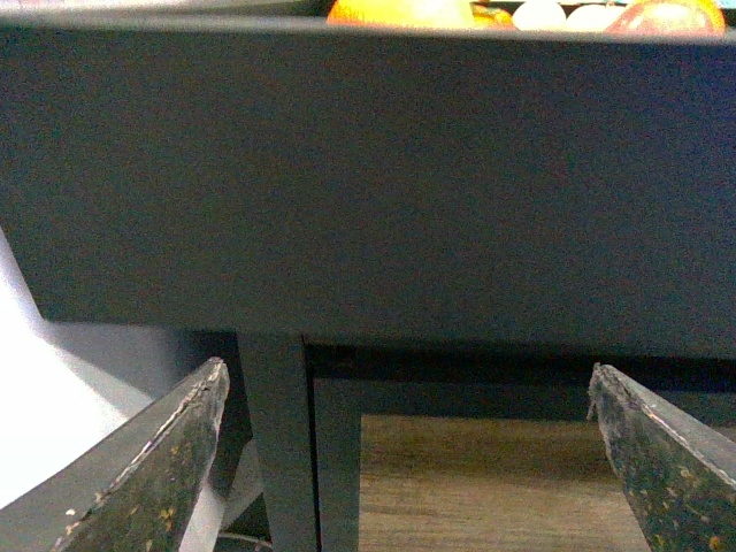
Input: farther from camera: the spot at (55,168) than the spot at (644,519)?
Output: yes
Input: how far away is the spot at (265,163) from the camera in this shot
Measure in millimetres. No need to be exact.
Output: 161 mm
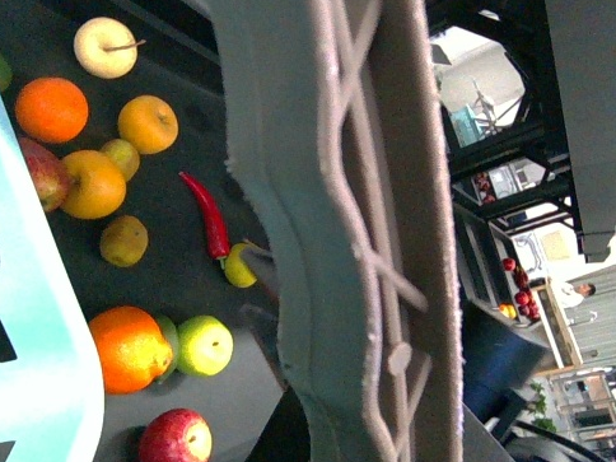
Input: farther from camera: the spot at (51,136) than the spot at (32,448)?
Output: yes
Input: how far away is the spot at (107,251) from the camera in this shot
Measure in millimetres. No need to be exact.
Output: 607 mm
